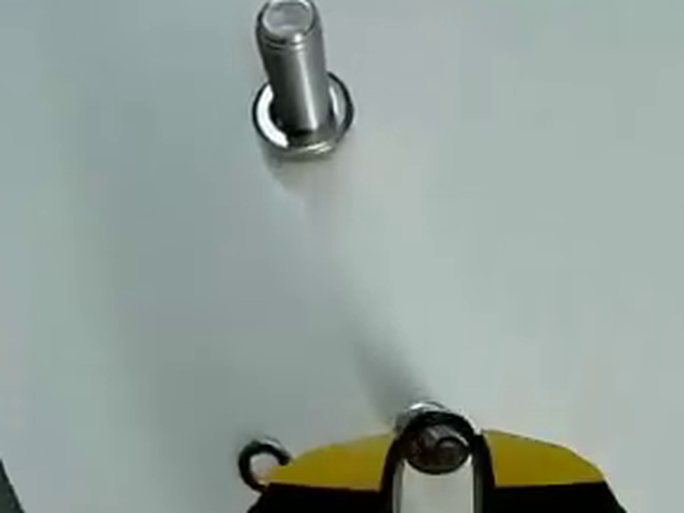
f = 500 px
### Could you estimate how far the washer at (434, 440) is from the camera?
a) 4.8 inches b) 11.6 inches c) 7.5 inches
a)

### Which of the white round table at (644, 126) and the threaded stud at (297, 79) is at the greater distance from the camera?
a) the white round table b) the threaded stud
a)

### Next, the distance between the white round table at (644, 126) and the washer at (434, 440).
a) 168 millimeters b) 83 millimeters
a)

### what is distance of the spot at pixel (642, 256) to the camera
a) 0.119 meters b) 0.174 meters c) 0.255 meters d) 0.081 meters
b)

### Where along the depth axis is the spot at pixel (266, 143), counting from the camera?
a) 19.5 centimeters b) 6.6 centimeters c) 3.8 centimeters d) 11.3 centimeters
a)

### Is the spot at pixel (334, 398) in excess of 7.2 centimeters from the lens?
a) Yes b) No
a)

